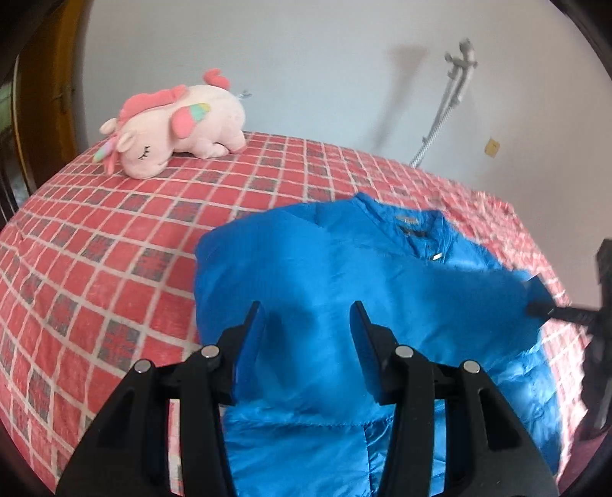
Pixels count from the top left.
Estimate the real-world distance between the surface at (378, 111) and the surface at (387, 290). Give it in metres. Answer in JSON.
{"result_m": 0.94}
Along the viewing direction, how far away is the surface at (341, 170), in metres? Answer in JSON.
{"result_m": 0.48}
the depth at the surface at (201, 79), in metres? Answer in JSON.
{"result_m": 0.75}
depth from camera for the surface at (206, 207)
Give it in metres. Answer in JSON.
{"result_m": 0.30}
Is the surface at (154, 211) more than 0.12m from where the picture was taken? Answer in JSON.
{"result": true}
